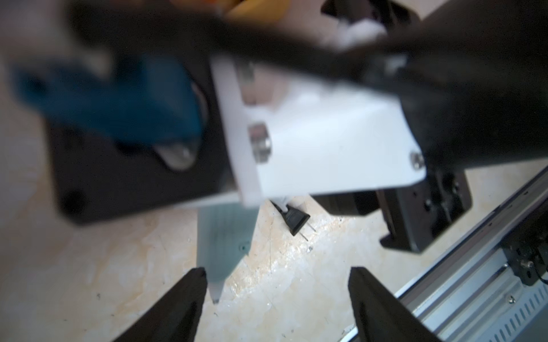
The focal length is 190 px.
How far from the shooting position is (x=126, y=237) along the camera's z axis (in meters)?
0.184

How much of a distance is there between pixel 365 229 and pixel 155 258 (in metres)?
0.231

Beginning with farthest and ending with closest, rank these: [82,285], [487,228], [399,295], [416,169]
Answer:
[487,228] → [399,295] → [82,285] → [416,169]

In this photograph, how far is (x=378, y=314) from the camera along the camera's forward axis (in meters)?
0.070

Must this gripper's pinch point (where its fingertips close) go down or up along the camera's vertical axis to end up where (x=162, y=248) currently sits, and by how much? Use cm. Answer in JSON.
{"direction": "down", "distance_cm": 2.3}

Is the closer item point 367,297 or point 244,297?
point 367,297

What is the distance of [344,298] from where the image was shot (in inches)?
8.84

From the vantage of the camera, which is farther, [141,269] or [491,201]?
[491,201]

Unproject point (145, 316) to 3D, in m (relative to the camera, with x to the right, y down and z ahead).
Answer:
(-0.043, 0.046, 0.063)

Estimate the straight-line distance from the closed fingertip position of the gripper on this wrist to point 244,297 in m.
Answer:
0.137

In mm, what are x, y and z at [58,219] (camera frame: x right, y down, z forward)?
(-198, 43, 174)

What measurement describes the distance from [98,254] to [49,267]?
0.039 meters

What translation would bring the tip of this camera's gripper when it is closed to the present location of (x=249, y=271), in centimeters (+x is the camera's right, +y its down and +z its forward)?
(-2.9, 5.2, 11.0)

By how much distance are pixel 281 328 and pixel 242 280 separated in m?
0.067

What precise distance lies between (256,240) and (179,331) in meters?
0.132

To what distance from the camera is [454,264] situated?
255 mm

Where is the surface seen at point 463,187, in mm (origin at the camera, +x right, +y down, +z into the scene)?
(85, 8, 87)

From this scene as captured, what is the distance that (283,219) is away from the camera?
21.4cm

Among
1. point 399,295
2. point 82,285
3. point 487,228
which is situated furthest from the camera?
point 487,228

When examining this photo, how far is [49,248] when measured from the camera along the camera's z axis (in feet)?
0.565

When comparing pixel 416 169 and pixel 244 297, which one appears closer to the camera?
pixel 416 169

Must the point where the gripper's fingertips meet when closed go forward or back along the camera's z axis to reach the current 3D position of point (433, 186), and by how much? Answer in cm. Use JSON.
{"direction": "back", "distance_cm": 2.1}

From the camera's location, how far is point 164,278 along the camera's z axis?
19.0 cm

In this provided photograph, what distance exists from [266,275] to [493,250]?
0.316 m

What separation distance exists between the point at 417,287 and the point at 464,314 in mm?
76

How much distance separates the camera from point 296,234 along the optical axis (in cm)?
21.5

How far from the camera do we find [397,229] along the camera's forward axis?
6.9 cm
